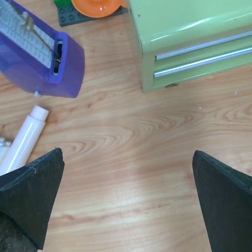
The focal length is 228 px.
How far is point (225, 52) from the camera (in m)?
0.309
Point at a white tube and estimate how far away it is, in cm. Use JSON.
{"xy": [24, 140], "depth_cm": 36.8}
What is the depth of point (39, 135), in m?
0.394
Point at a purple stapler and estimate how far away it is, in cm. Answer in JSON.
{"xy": [23, 49], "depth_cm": 27.6}
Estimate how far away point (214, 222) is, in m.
0.112
